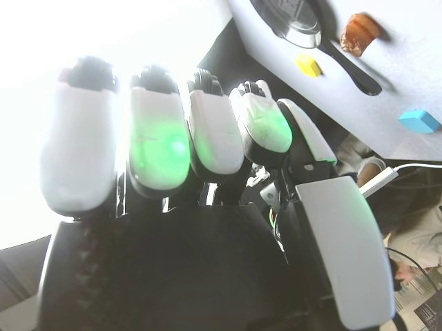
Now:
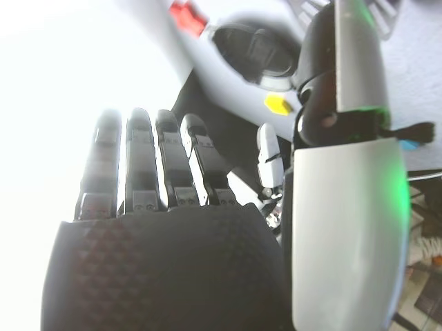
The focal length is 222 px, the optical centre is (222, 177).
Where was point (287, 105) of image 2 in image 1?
[316, 68]
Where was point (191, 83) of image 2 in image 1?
[229, 32]
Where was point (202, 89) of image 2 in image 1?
[240, 40]
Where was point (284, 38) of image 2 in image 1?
out of view
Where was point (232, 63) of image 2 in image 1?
[263, 13]
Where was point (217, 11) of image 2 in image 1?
out of view
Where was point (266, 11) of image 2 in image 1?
out of view
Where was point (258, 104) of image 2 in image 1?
[290, 63]
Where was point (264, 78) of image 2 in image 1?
[291, 33]
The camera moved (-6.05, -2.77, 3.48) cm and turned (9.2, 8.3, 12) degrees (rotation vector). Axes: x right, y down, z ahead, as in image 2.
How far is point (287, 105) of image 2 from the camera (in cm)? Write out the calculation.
Same point in image 1: (316, 68)
Lens distortion: small
Corrected for the turn = (316, 68) rotated by (-9.2, -8.3, -12) degrees = (257, 101)
Shift in x = 257 − 287 = -30 px
Pixels from centre = 257 − 222 = 35 px
Depth = (focal length × move right − pixels from centre × move ahead) / shift = (222 × (-6.05) − 35 × 3.48) / (-30) = (-1343.1 − 121.8) / (-30) = -1464.9 / (-30) = 48.8 cm
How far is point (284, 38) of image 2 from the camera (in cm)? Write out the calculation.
Same point in image 1: out of view, so can't triangulate
Estimated depth ≈ 30.1 cm
